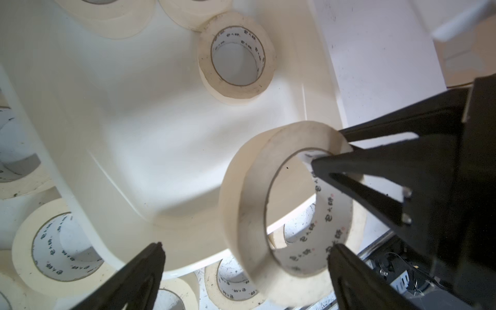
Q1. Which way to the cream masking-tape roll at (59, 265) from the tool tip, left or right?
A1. left

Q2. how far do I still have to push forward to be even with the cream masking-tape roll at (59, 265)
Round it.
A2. 0.08 meters

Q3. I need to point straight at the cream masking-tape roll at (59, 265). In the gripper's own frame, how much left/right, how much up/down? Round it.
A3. left: 0.24 meters, down: 0.13 meters

